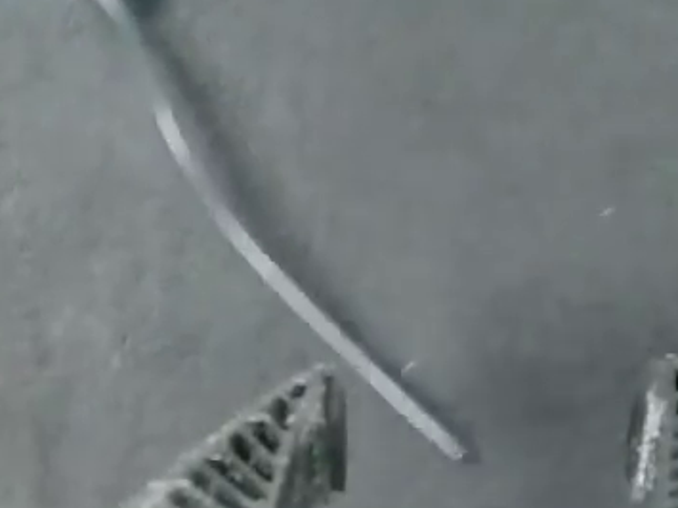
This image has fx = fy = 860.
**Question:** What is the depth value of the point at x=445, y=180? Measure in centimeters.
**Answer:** Estimated at 17.9 centimeters.

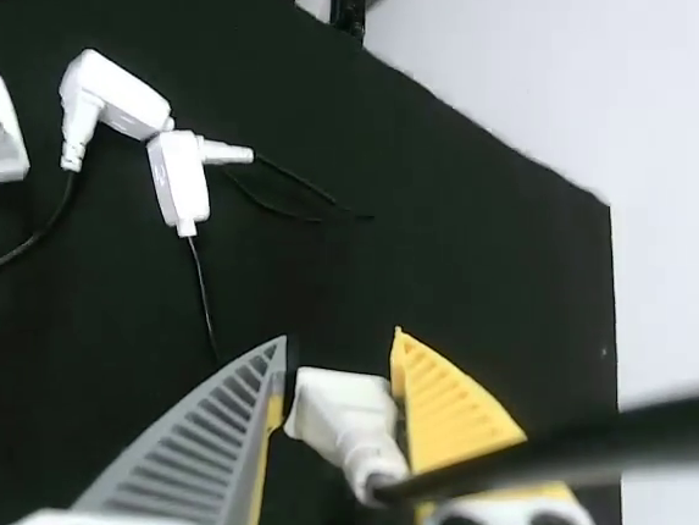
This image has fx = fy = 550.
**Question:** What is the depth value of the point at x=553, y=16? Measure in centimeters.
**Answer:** Estimated at 87.0 centimeters.

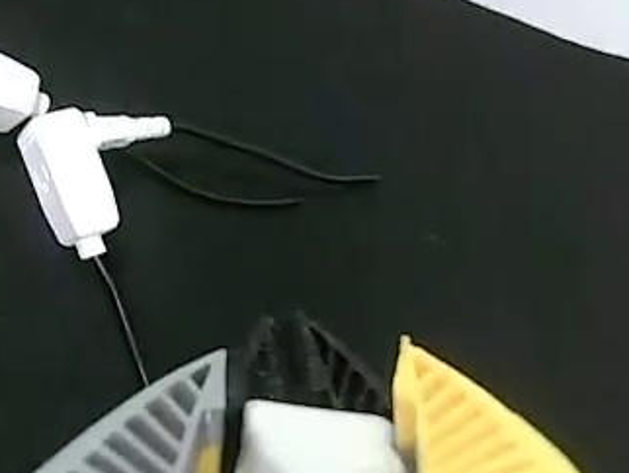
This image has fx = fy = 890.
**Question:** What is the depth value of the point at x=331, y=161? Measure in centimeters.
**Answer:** Estimated at 45.2 centimeters.

